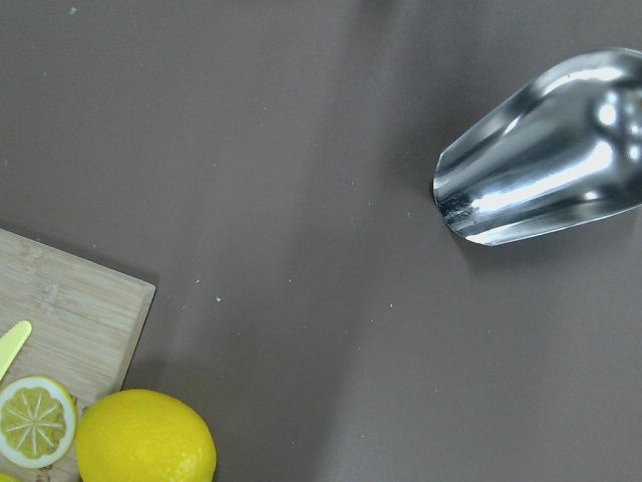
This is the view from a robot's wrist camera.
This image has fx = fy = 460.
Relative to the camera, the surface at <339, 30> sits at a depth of 0.34 meters.
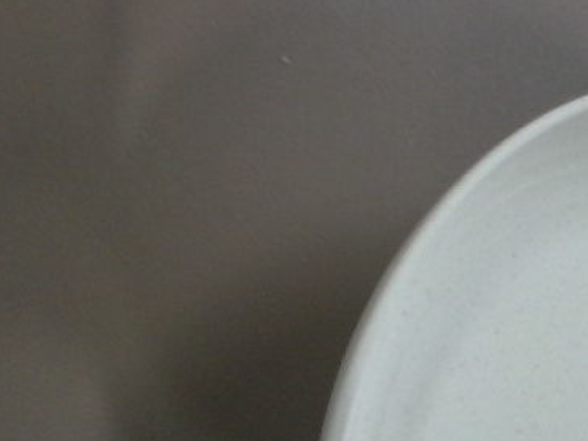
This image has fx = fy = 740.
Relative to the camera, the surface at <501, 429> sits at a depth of 0.19 meters.
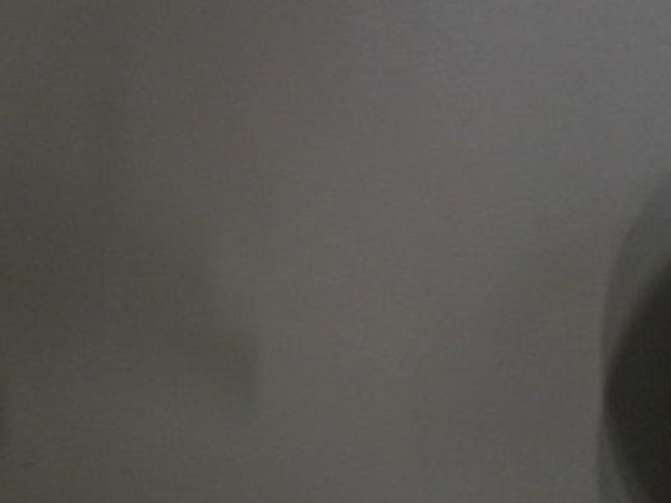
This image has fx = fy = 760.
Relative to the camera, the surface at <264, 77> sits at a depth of 0.24 meters.
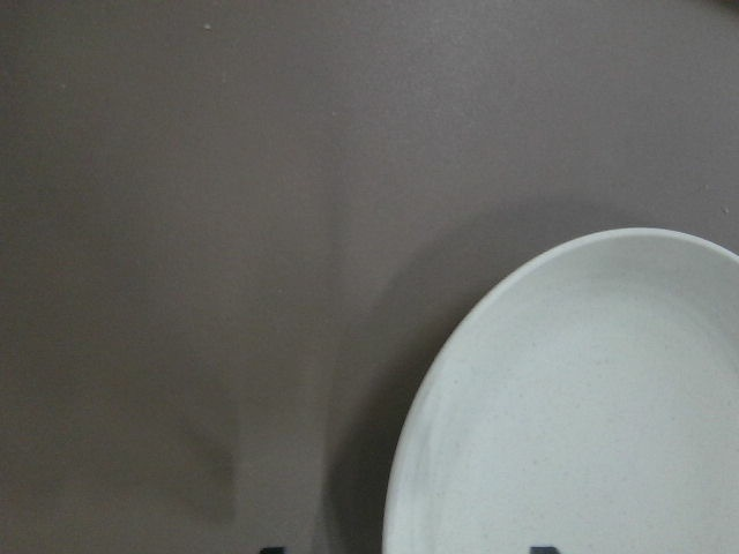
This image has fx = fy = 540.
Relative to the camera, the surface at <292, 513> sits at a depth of 0.17 meters.
